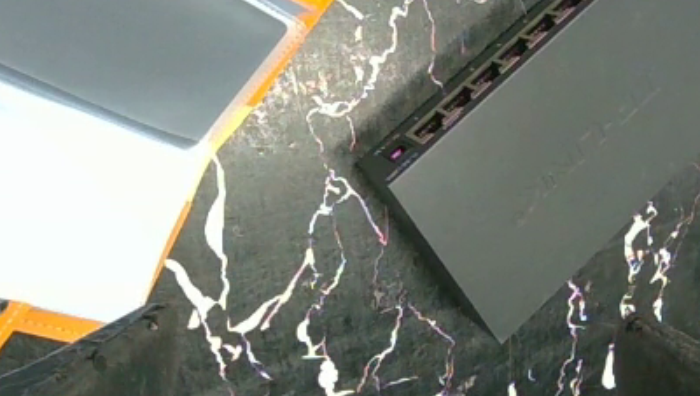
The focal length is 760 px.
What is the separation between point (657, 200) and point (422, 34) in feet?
0.550

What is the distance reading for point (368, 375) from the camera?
0.323m

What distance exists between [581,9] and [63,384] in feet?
0.761

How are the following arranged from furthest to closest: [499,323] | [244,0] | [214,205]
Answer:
[499,323]
[214,205]
[244,0]

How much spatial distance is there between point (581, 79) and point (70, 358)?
0.741ft

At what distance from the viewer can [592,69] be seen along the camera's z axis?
28.6cm

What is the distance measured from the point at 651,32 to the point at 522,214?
0.088 m

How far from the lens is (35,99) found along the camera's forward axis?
21.6cm

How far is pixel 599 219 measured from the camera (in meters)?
0.317

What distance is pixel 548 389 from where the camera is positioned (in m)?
0.382

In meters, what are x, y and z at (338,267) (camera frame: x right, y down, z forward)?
(-0.004, 0.027, 0.297)

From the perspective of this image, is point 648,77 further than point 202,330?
Yes

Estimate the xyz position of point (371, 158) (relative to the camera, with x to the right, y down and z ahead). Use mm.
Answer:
(9, -14, 281)

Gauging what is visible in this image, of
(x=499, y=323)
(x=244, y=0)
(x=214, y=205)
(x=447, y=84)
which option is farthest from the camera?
(x=499, y=323)

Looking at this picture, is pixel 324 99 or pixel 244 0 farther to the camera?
pixel 324 99

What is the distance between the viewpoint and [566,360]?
381mm

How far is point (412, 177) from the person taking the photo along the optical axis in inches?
10.51

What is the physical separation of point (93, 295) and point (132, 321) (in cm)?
11.6

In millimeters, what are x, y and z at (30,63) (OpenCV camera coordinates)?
(-84, -35, 208)

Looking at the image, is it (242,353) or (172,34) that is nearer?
(172,34)

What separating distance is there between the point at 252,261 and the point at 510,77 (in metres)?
0.115

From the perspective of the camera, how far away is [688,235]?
1.281ft

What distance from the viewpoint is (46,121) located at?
8.63 inches
